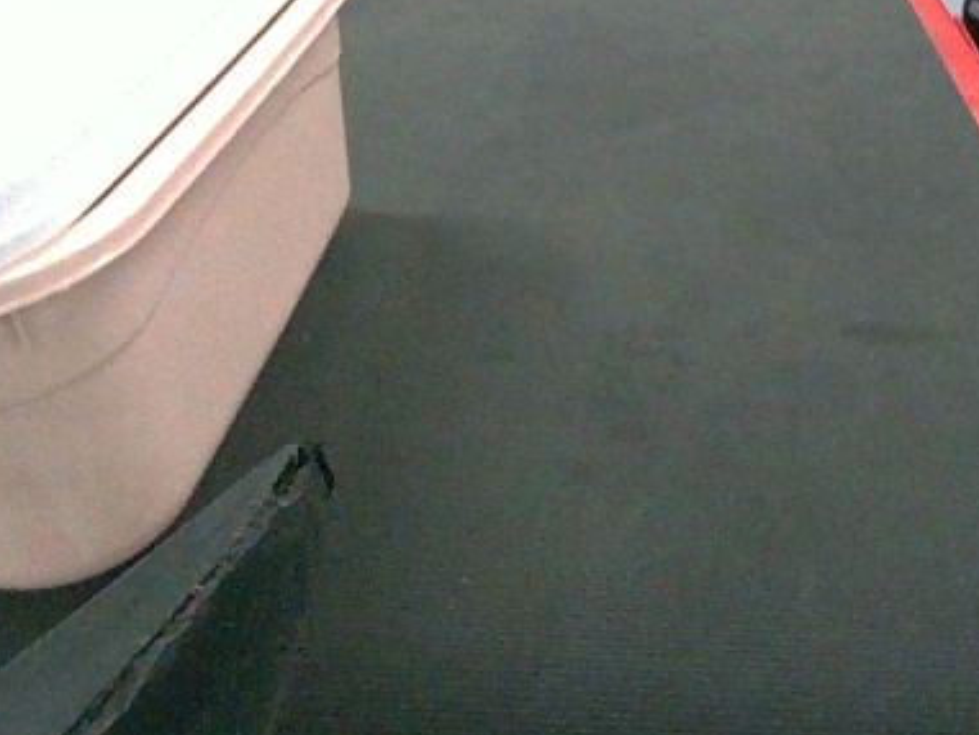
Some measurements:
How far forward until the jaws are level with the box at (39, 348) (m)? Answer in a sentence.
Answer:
The remaining forward travel before the fingers are even with the box at (39, 348) is 0.152 metres.
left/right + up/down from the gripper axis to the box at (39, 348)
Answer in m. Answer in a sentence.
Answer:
In the gripper's frame, pointing the fingers straight at the box at (39, 348) calls for a shift of 0.179 metres left and 0.097 metres down.
